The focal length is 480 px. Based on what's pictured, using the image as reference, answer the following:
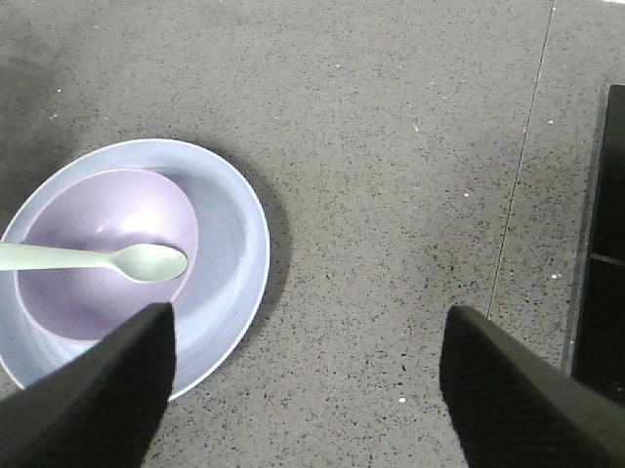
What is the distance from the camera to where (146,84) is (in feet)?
1.609

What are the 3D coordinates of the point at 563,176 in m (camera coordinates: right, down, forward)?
(0.205, -0.036, 0.399)

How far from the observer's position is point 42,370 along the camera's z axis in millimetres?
357

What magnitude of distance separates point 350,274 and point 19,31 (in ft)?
1.556

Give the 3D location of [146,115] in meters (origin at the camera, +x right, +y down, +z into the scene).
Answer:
(-0.162, -0.102, 0.473)

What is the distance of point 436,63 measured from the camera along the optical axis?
1.522 feet

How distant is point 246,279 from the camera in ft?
1.232

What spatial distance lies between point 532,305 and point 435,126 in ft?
0.569

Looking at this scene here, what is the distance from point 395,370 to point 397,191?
14.6 cm

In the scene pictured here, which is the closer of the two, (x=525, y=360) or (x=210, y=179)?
(x=525, y=360)

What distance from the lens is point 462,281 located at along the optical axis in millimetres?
369

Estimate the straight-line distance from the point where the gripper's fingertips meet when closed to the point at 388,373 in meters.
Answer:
0.244

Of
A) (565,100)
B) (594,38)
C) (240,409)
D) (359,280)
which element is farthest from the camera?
(594,38)

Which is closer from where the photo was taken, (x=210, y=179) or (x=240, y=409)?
(x=240, y=409)

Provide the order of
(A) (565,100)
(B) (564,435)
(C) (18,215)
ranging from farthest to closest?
(A) (565,100), (C) (18,215), (B) (564,435)

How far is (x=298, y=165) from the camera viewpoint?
429mm

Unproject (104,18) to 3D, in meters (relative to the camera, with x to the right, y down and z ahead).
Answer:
(-0.233, -0.226, 0.542)

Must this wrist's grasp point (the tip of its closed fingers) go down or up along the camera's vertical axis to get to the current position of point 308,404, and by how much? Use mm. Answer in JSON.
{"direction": "down", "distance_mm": 100}

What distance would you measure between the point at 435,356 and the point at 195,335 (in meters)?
0.176

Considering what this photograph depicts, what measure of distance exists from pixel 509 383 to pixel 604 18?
50.7 cm

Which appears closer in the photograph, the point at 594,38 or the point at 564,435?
the point at 564,435

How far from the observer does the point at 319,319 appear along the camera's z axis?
1.205 feet

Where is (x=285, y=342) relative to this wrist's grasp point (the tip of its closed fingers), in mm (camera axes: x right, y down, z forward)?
(-21, 62, 242)

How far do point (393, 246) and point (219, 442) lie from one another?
0.629ft

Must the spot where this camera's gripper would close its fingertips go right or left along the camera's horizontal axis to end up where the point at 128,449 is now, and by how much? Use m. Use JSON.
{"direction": "left", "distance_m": 0.035}

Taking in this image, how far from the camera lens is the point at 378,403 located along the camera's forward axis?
33.7cm

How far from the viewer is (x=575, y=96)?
433mm
